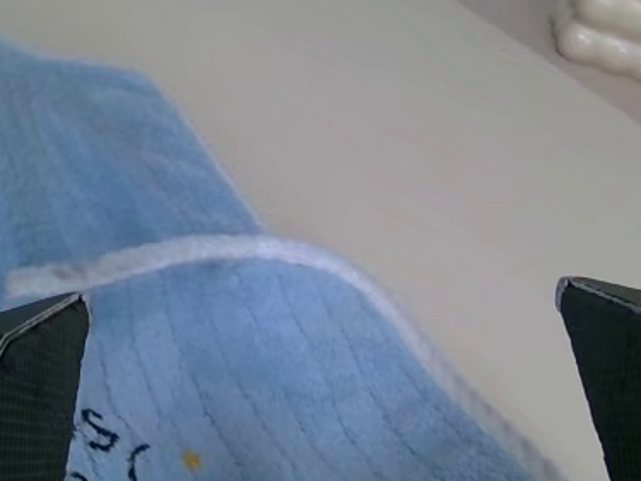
Query: I'd like to know which is nearer the camera: the spot at (23, 343) or the towel at (288, 425).
1. the towel at (288, 425)
2. the spot at (23, 343)
Result: 2.
Query: the depth at the spot at (599, 72)?
1. 221.7 cm
2. 106.9 cm
3. 459.6 cm
4. 51.5 cm
Result: 4.
Query: Camera-to-spot at (387, 397) range?
1. 30.0 cm
2. 21.0 cm
Result: 2.
Query: Which is at less depth: the spot at (52, 55) or the spot at (525, 24)?
1. the spot at (525, 24)
2. the spot at (52, 55)
Result: 2.
